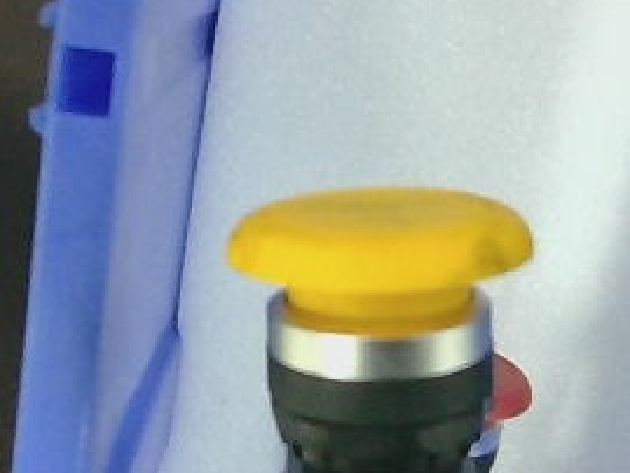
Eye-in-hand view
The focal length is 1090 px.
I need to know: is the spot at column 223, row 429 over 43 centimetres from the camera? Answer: No
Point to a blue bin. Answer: column 111, row 350
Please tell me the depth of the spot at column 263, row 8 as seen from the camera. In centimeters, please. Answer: 26.6 centimetres
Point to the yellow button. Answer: column 380, row 317
